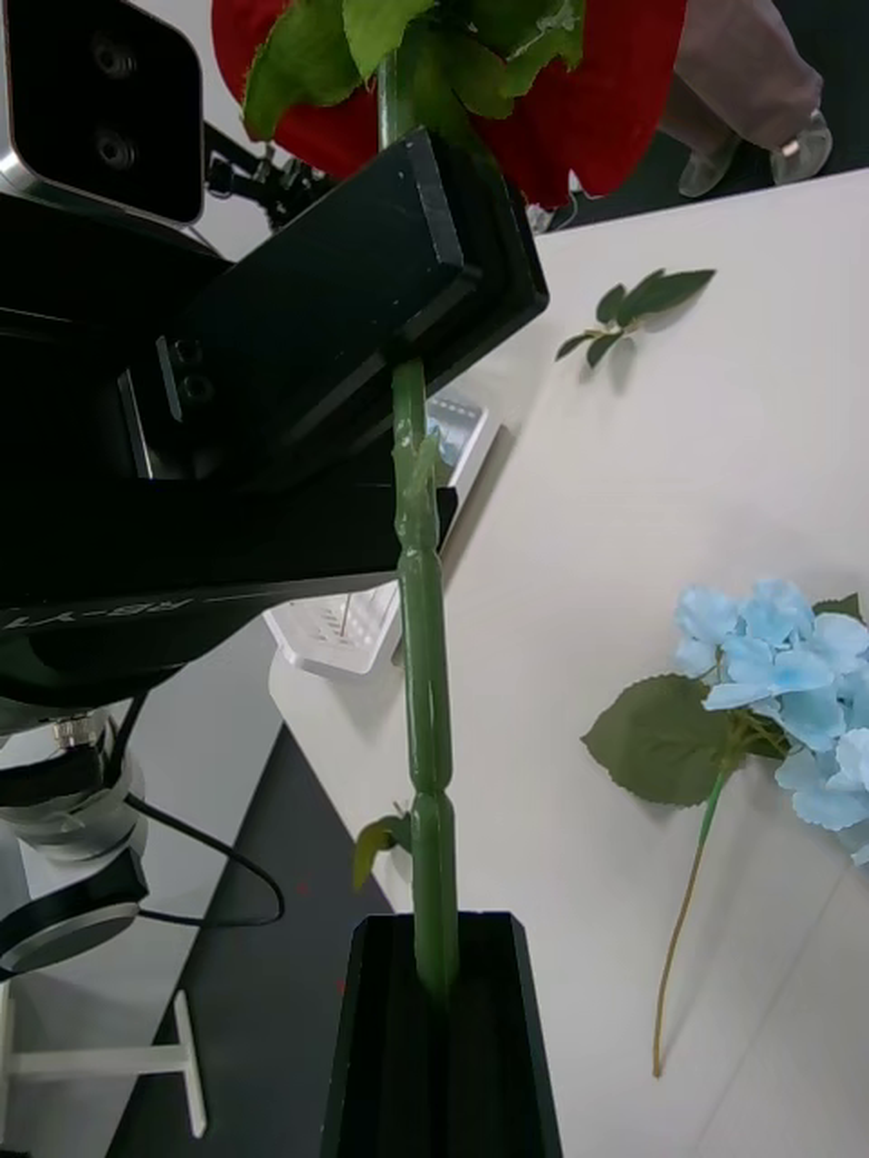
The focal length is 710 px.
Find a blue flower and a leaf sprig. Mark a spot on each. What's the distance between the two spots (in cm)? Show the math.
Blue flower: at (779, 686), depth ≈ 35.7 cm
Leaf sprig: at (636, 299), depth ≈ 65.3 cm
Gap across the image ≈ 31.4 cm
Depth gap = 65.3 − 35.7 = 29.6 cm
Total distance = √(gap across the image² + depth gap²) = √(31.4² + 29.6²) = 43.2 cm
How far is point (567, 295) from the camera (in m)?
0.76
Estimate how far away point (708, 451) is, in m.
0.54
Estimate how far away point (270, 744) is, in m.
2.84
